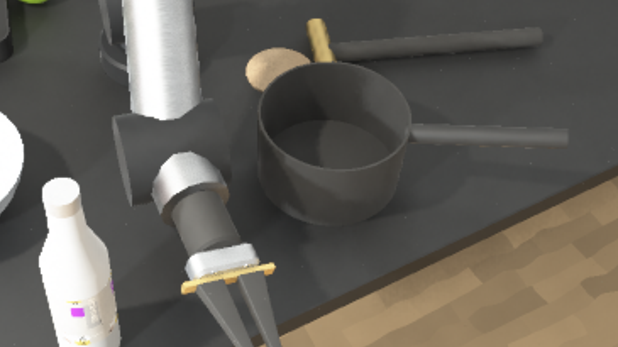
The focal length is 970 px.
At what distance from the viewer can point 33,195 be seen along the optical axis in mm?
1085

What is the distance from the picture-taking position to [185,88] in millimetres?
969

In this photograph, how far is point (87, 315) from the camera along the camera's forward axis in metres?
0.88

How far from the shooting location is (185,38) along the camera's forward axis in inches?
38.43

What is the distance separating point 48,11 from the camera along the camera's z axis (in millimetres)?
1293

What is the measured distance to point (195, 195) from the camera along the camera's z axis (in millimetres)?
933

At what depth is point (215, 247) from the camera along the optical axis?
0.91 m

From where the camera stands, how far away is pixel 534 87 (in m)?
1.26

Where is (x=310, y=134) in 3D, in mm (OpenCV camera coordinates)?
(2, -47, 1170)

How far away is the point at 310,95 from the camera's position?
1.15 metres
